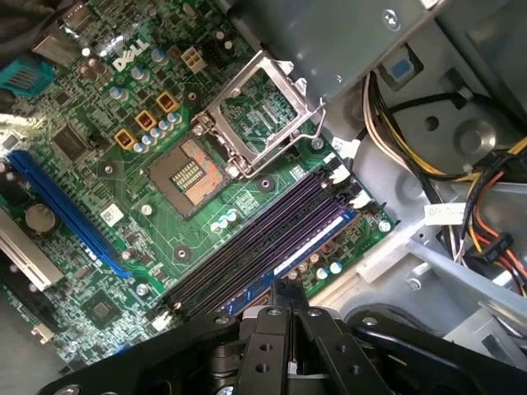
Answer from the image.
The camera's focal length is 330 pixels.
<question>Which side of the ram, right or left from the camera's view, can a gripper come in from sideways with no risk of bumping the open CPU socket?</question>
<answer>right</answer>
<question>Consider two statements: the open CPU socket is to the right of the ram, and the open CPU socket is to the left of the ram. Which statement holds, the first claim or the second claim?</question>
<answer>the second claim</answer>
